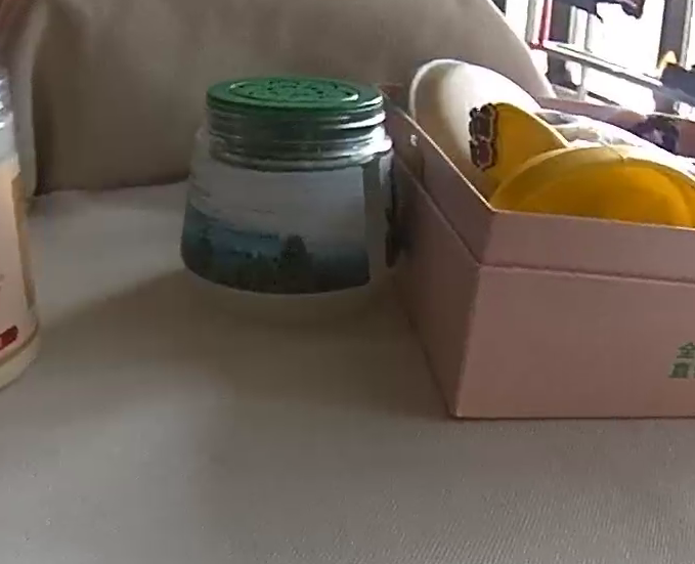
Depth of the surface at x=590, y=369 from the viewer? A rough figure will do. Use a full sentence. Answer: The z-distance from the camera to the surface at x=590, y=369 is 23 centimetres.
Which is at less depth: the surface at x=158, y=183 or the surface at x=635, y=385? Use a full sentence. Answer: Looking at the surface at x=158, y=183 and the surface at x=635, y=385, what sits nearer the lens is the surface at x=635, y=385.
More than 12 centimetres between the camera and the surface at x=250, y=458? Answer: Yes
